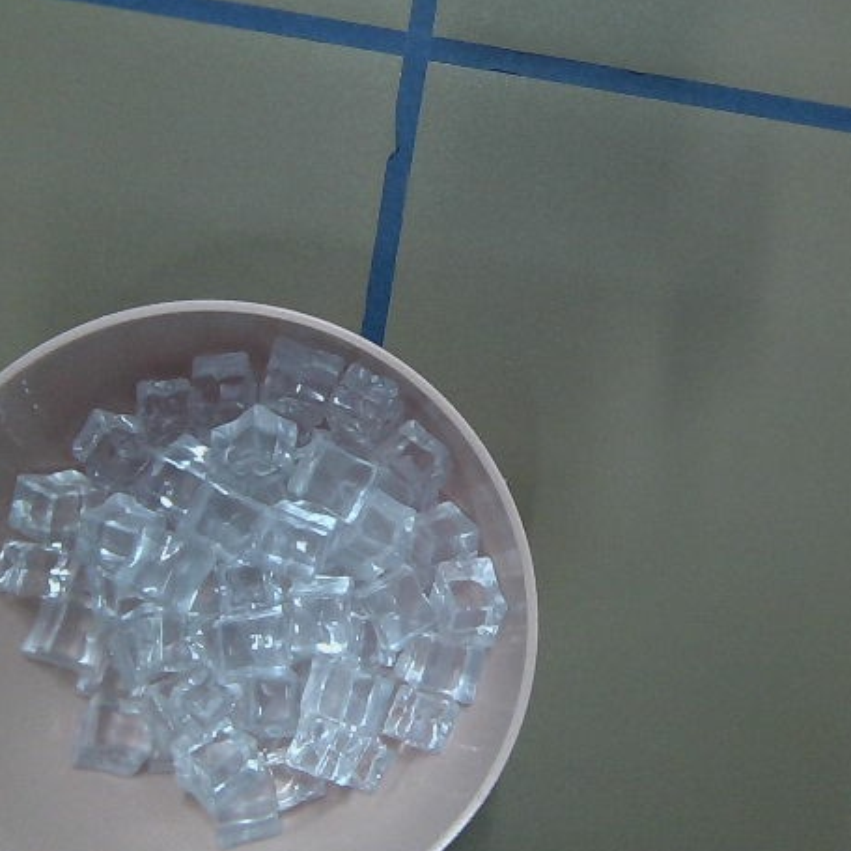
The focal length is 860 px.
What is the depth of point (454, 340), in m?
0.365
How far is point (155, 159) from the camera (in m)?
0.358
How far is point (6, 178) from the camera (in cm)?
35.6
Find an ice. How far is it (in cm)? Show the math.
Pixel: (47, 501)
Endpoints: (41, 542), (57, 472)
Span in the image = sqrt((57 - 41)^2 + (542 - 472)^2) = 72 px
Real span: about 2.5 cm
Depth = focal length * real span / span in the image = 860 * 2.5 / 72 = 29.9 cm
